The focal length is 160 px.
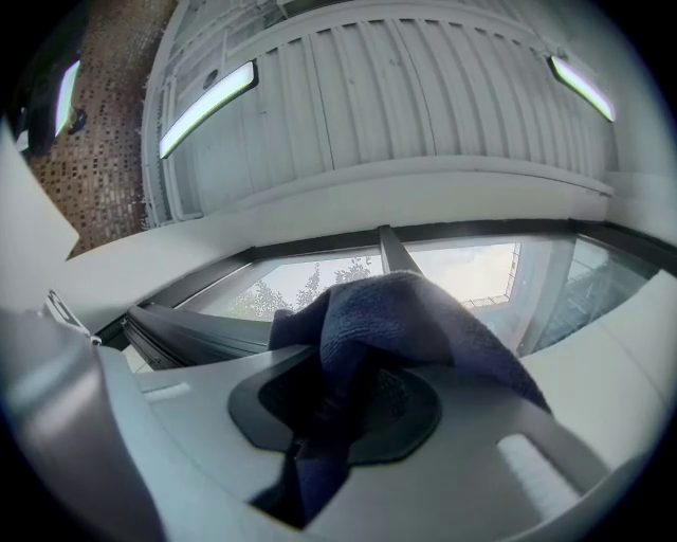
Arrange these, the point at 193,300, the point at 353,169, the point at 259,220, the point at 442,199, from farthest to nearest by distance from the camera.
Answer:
the point at 259,220 → the point at 353,169 → the point at 442,199 → the point at 193,300

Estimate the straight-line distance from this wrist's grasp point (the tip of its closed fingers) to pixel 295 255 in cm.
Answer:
93.5

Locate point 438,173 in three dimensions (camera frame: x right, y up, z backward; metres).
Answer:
(0.563, 0.538, -0.741)

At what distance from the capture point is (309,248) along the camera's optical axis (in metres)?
0.994

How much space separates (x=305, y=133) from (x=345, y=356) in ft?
4.650

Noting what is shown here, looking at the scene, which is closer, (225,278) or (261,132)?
(225,278)

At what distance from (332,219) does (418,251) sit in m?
0.533

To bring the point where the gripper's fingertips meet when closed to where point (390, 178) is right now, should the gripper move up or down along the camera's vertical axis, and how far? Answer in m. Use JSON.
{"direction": "up", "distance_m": 0.556}

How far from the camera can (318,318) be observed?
97 millimetres

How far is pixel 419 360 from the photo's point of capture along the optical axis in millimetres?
67

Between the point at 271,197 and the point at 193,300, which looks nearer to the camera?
the point at 193,300

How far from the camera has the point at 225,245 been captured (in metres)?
0.906

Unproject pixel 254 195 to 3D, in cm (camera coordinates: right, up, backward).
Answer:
(-65.3, 56.2, -108.8)

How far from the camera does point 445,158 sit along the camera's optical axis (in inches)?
30.01

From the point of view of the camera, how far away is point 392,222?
88.2 centimetres

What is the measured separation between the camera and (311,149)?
1027 mm

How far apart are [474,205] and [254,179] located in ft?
5.381

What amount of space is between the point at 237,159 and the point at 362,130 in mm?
1098

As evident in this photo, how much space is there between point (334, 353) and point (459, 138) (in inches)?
57.50

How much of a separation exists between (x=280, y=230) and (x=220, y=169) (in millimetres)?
1025

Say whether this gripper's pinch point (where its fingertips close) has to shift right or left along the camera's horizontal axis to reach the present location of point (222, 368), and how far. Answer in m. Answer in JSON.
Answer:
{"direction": "left", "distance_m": 0.043}

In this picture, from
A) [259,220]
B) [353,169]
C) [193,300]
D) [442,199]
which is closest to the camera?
[193,300]

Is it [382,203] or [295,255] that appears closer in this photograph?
[382,203]

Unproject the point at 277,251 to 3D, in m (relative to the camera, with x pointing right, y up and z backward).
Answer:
(-0.425, 0.115, -1.061)

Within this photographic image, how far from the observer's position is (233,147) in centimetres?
109.1

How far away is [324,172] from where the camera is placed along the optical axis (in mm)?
1077

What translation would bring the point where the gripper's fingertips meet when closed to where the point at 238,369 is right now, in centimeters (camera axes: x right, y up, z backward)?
(-3.6, 0.9, 5.1)
